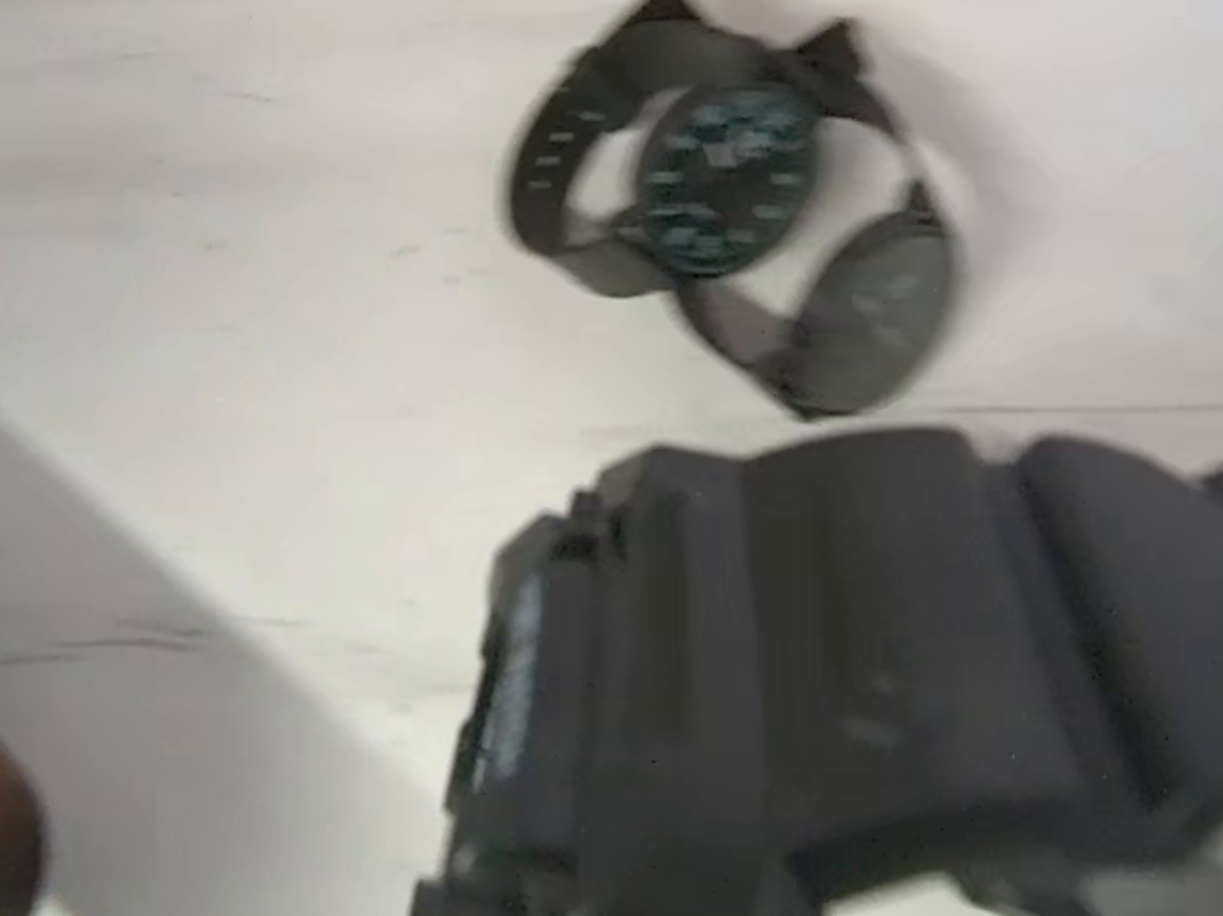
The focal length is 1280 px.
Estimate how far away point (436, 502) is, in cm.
28.9
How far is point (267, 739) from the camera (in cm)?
27.9
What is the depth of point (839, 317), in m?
0.242
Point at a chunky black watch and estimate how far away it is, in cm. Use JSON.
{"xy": [727, 176], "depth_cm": 25.4}
